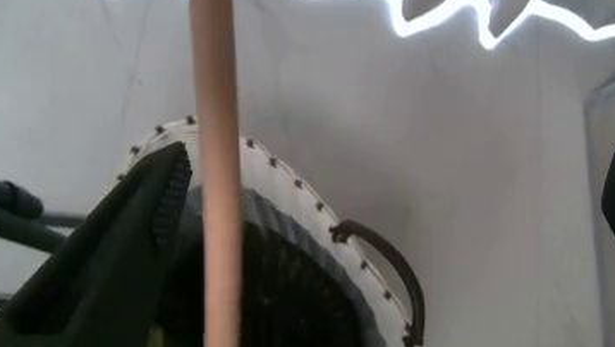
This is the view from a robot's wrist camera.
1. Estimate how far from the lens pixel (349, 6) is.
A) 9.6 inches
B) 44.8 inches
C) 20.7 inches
B
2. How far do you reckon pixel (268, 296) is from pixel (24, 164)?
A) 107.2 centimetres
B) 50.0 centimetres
B
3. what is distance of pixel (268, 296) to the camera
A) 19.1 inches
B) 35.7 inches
B
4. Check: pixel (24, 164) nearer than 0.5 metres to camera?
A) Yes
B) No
B
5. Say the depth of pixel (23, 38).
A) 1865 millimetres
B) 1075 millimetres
B
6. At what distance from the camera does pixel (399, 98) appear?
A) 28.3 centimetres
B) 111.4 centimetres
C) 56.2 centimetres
B
